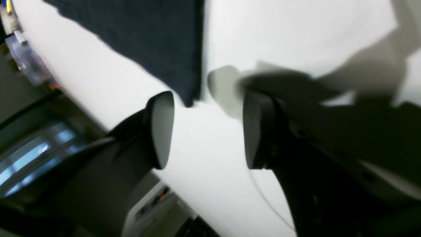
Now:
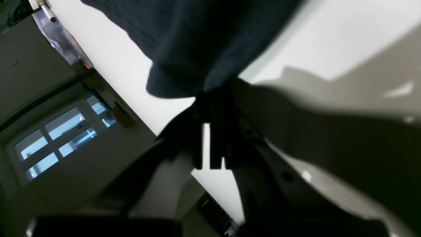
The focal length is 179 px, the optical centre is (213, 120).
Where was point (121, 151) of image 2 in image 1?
hidden
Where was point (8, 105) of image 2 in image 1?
out of view
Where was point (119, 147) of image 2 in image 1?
hidden
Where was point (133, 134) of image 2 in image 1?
hidden
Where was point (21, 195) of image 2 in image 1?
out of view
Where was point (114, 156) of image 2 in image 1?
hidden
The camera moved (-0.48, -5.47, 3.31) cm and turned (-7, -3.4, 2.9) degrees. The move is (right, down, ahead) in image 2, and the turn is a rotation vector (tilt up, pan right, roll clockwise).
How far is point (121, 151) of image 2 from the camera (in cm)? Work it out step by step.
Match in image 1: hidden, so can't triangulate
Depth by eye ≈ 211.8 cm
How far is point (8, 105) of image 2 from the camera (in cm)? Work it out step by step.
Match in image 1: out of view, so can't triangulate
Depth by eye ≈ 220.3 cm
